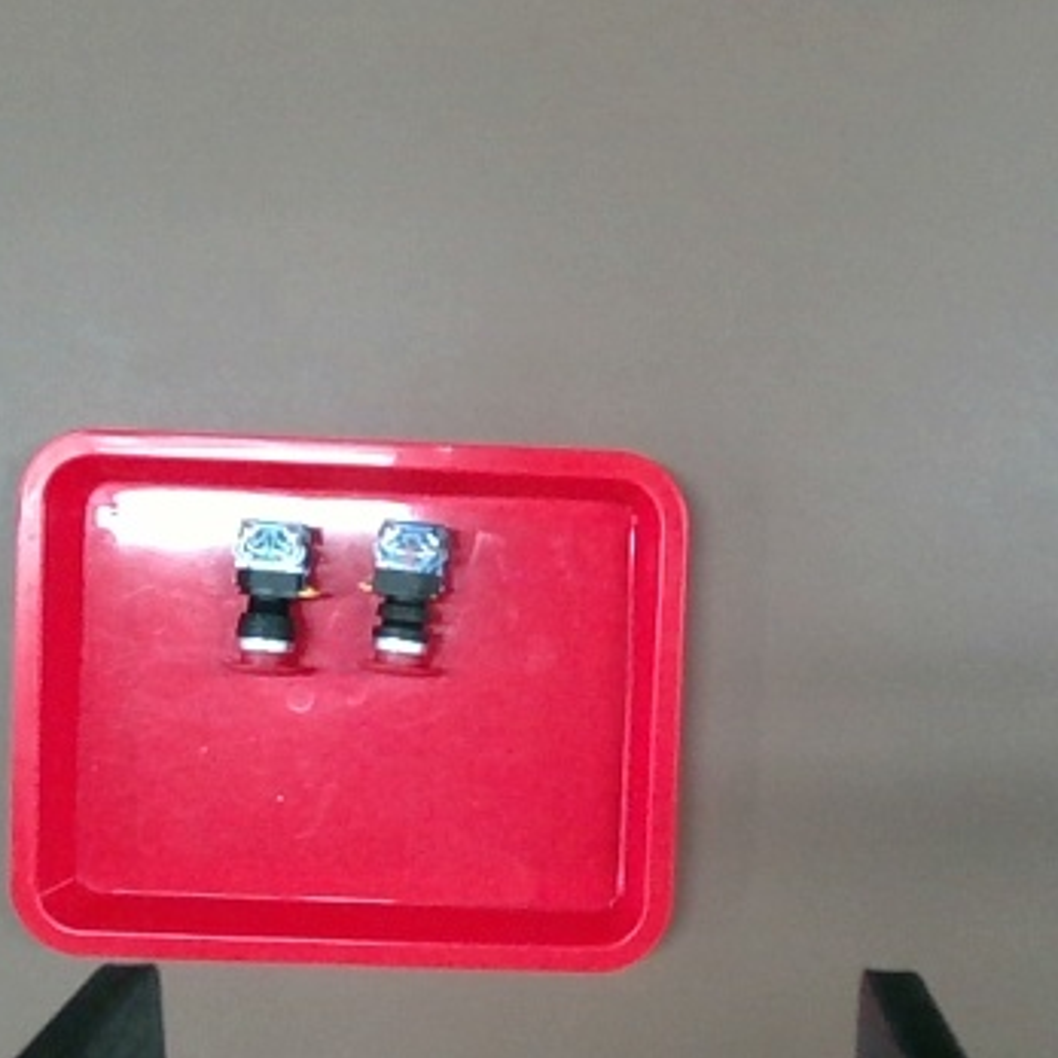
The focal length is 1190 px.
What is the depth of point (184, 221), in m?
0.607
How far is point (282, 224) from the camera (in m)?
0.609
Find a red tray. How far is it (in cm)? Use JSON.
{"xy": [336, 809], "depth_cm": 61.9}
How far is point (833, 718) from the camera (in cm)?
63.1
